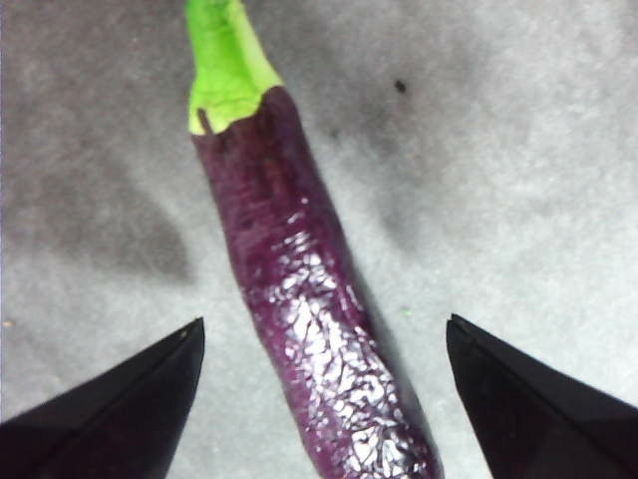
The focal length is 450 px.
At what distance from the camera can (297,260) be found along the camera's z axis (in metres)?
0.122

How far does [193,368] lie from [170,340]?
0.040 feet

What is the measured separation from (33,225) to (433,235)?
0.416 feet

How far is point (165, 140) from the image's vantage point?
0.135 metres

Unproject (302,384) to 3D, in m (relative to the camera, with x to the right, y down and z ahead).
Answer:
(-0.007, 0.043, 0.133)

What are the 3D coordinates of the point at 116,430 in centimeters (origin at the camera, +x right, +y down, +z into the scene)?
(-4.0, 3.6, 8.6)

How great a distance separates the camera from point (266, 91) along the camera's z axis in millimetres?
111

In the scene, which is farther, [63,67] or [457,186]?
[457,186]

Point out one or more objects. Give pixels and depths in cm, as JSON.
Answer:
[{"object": "eggplant", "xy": [303, 299], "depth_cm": 12.5}]

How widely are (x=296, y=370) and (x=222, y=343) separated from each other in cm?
3.8

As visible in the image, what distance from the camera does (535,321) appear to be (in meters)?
0.176

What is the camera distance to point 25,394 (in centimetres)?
15.2

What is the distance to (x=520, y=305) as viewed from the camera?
0.173 meters

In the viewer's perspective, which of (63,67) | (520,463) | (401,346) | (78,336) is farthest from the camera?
(401,346)

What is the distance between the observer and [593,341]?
0.184 meters

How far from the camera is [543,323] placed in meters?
0.177

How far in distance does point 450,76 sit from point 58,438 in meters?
0.135

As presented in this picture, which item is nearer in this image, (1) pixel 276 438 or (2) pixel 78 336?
(2) pixel 78 336
